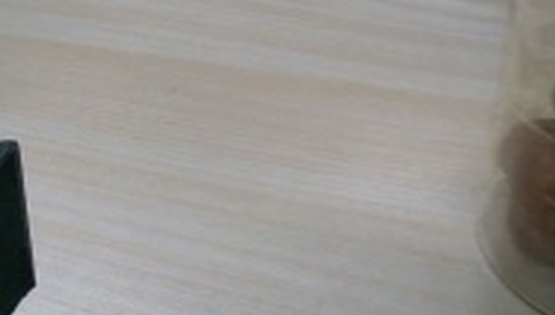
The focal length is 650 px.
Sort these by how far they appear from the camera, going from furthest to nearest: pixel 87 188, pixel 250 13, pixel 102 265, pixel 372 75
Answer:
pixel 250 13 → pixel 372 75 → pixel 87 188 → pixel 102 265

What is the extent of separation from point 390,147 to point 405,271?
4.5 centimetres

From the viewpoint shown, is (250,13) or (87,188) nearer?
(87,188)

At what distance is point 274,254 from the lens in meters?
0.180

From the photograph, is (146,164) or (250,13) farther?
(250,13)

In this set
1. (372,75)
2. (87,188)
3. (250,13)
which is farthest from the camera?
(250,13)

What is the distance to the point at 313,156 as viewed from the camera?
20.3 cm

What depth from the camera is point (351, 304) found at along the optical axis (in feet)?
0.550

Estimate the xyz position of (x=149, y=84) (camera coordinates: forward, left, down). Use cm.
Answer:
(23.5, 4.7, -2.7)

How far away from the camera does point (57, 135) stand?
0.221m

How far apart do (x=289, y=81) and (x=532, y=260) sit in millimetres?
106

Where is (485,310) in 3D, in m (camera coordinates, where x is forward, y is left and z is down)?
(0.164, -0.052, 0.038)

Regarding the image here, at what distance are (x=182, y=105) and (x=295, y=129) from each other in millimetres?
42

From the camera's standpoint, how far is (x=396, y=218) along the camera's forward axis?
0.185m

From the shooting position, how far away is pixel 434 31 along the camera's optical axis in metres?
0.242

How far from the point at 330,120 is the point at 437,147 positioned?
35 mm

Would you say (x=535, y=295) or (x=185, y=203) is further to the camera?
(x=185, y=203)

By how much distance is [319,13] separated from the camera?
0.837 feet

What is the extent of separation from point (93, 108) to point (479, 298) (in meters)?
0.142

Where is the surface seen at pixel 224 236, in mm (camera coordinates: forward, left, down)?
(186, 15, 22)

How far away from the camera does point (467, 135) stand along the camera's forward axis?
8.05 inches

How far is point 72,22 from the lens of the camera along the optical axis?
26.7cm

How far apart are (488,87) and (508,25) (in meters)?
0.037
